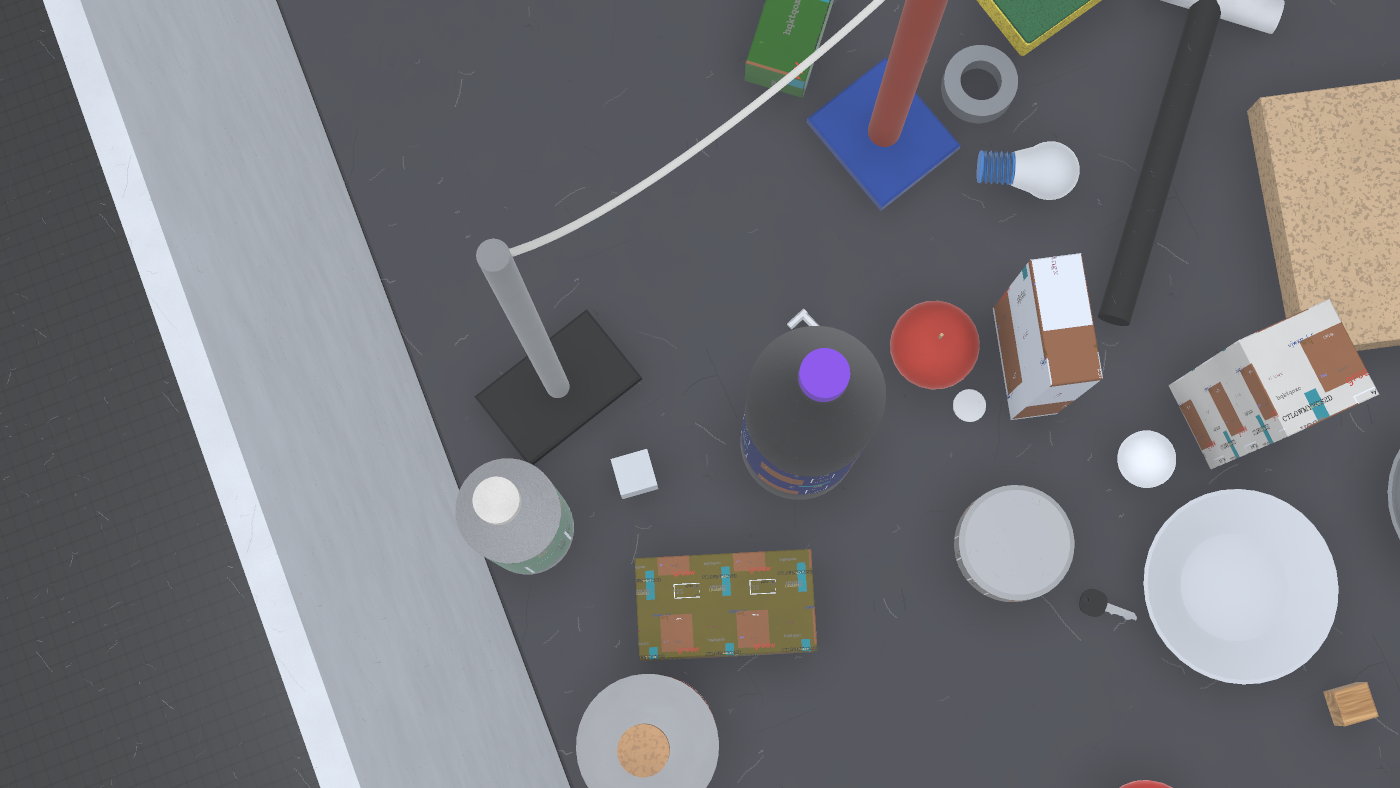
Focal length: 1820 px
For the log: distance between the cube seen at (634, 474) and the key seen at (1101, 605) (m)?
Answer: 0.36 m
Estimate depth: the key seen at (1101, 605). (in m)
Answer: 1.36 m
The can seen at (1014, 543) is how far from the camera (m)?
Answer: 1.34 m
Which object, the bottle seen at (514, 516) or the cube seen at (634, 474), has more distance to the camera?
Answer: the cube
